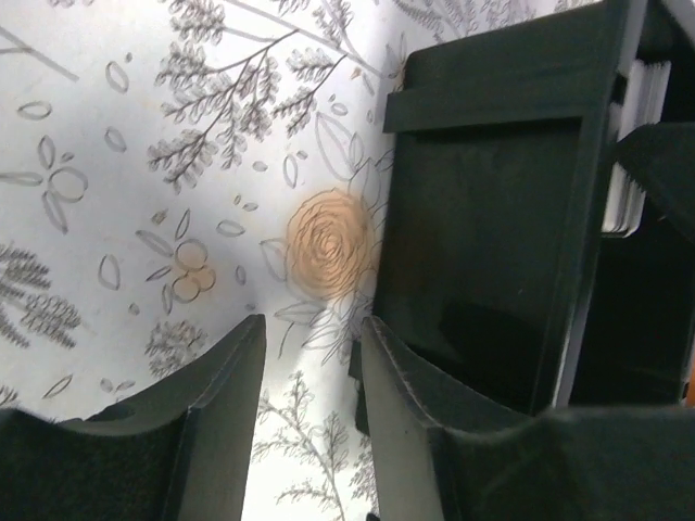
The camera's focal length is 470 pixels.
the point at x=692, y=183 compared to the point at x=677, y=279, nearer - the point at x=692, y=183
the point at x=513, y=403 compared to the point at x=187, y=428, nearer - the point at x=187, y=428
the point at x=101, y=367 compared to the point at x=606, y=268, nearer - the point at x=101, y=367
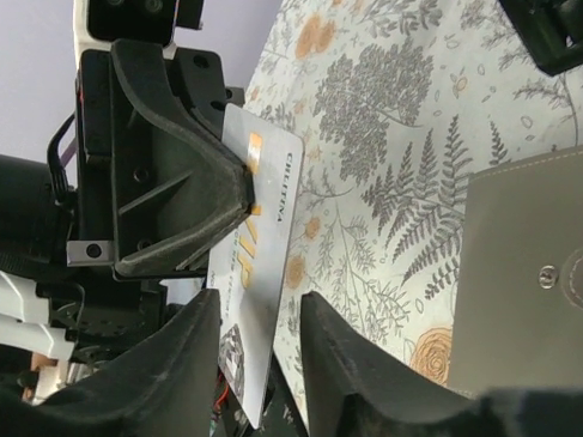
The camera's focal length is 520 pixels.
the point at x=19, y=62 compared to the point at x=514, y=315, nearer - the point at x=514, y=315
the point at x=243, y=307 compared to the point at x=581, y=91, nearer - the point at x=243, y=307
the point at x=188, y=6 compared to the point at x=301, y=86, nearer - the point at x=188, y=6
